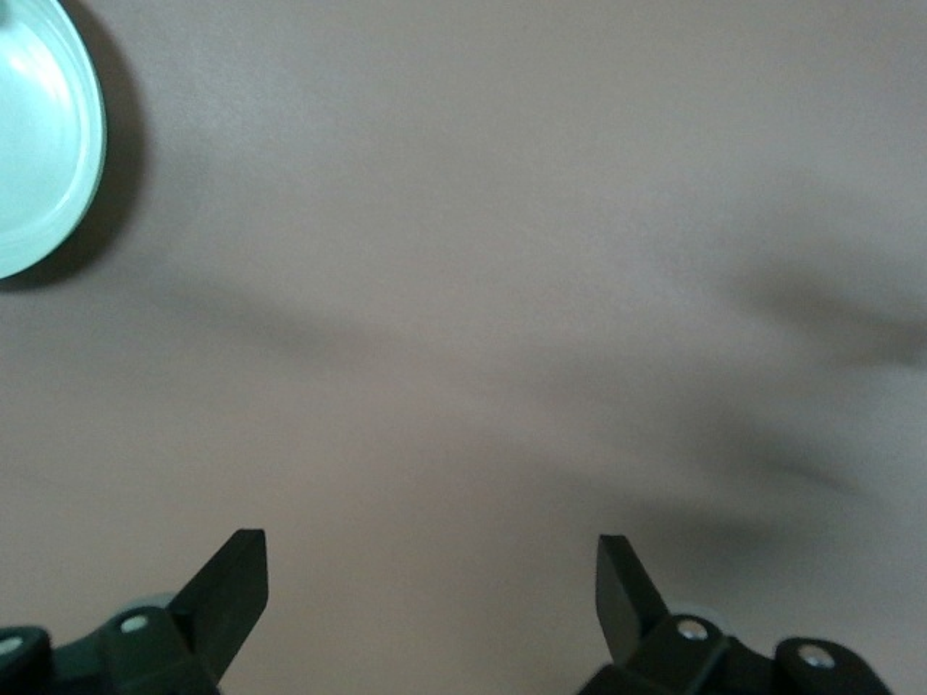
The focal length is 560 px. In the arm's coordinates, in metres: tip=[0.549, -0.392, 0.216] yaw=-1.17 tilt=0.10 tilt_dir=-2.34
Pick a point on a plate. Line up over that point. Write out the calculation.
Plate: at (52, 122)
Spot straight below the gripper: (440, 388)
Gap right in the image ≈ -0.227 m
Gap up in the image ≈ 0.172 m
Image right, in the arm's axes = (cos(yaw), sin(yaw)) = (cos(-1.17), sin(-1.17)) = (0.390, -0.921)
Image up, in the arm's axes = (-sin(yaw), cos(yaw)) = (0.921, 0.390)
Move = gap right × image right + gap up × image up = -0.227 × (0.390, -0.921) + 0.172 × (0.921, 0.390) = (0.070, 0.276) m
Target = tip + move = (0.549, -0.392) + (0.070, 0.276) = (0.619, -0.116) m
Distance to move = √(0.070² + 0.276²) = 0.285 m
Lined up already (within 0.02 m)? 0.285 ≥ 0.02, so no
